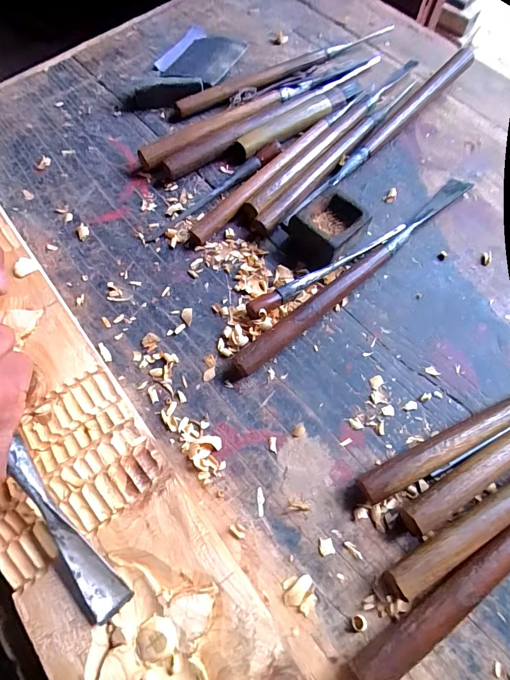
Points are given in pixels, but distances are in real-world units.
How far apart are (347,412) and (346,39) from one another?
0.402 metres

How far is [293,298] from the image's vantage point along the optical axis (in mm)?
290

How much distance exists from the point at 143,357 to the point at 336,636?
0.681 feet

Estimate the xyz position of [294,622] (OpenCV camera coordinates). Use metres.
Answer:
(0.022, 0.160, 0.216)

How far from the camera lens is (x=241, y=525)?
0.768ft

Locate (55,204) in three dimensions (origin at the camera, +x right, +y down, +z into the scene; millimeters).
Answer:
(-174, -118, 333)

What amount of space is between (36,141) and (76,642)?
1.310 feet

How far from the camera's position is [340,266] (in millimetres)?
306

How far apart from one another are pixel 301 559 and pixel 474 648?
10.4cm

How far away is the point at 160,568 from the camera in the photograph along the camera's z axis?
0.663 ft

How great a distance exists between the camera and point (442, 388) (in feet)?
0.891

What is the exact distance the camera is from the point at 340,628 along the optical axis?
0.215m

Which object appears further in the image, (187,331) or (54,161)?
(54,161)

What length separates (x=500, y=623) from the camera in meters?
0.217

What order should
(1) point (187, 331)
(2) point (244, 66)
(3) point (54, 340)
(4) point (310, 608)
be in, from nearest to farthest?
(4) point (310, 608)
(3) point (54, 340)
(1) point (187, 331)
(2) point (244, 66)

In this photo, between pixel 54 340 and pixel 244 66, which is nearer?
pixel 54 340

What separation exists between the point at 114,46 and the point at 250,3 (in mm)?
167

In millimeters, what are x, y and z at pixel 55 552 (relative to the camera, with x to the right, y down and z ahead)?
(-108, 115, 207)

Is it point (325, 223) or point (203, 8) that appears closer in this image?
point (325, 223)

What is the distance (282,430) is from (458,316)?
6.38 inches

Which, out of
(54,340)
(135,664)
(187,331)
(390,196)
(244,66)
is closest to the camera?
(135,664)

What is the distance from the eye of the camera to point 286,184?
12.91 inches

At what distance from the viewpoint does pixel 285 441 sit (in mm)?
255
